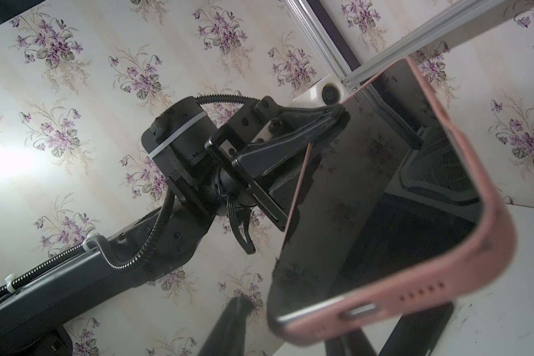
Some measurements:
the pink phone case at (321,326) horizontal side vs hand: right
